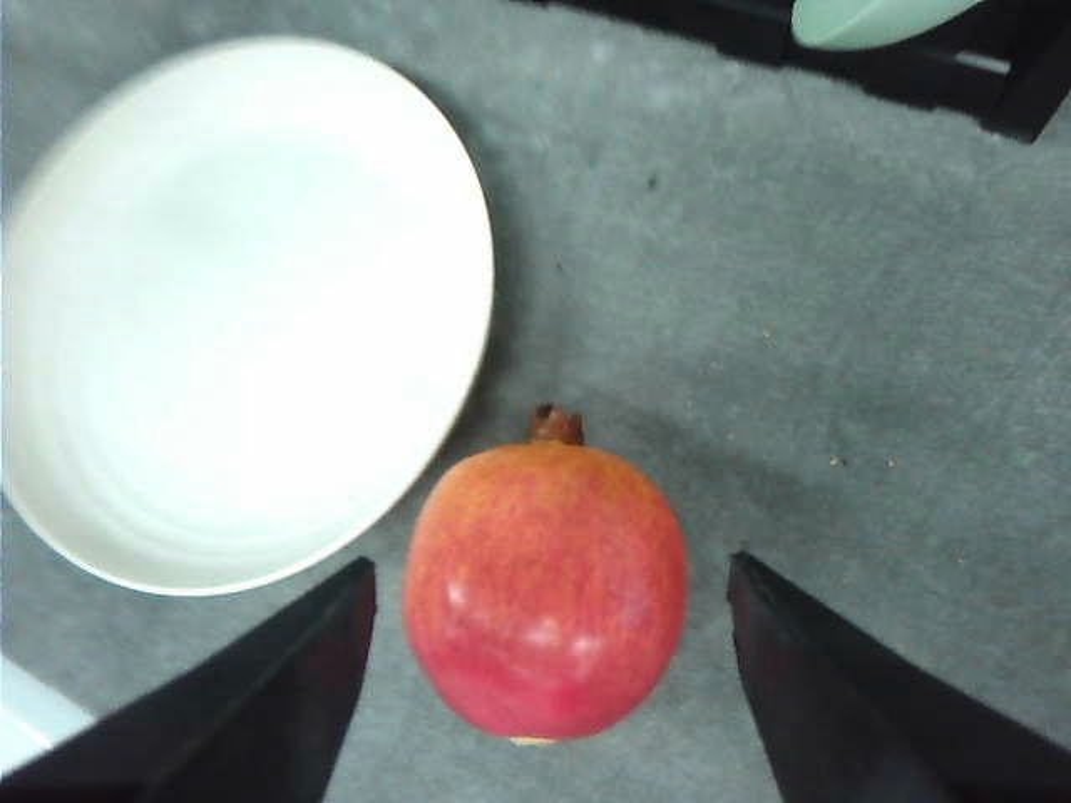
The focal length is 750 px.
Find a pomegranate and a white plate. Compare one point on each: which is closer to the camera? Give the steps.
Pomegranate: pixel (548, 576), depth: about 17.4 cm
White plate: pixel (246, 271), depth: about 29.2 cm
Depths: 17.4 < 29.2
Closer to the camera: pomegranate
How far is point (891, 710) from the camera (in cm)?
7.9
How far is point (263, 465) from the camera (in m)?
0.275
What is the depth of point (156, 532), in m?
0.270
